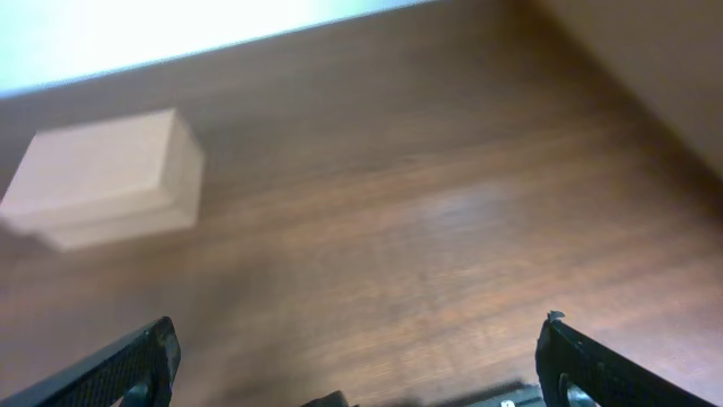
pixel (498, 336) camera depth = 400 mm
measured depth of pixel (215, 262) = 481 mm
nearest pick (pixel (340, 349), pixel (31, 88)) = Pixel (340, 349)
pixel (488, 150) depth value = 550 mm
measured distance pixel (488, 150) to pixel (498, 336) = 273 mm
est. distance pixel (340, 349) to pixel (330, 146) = 309 mm
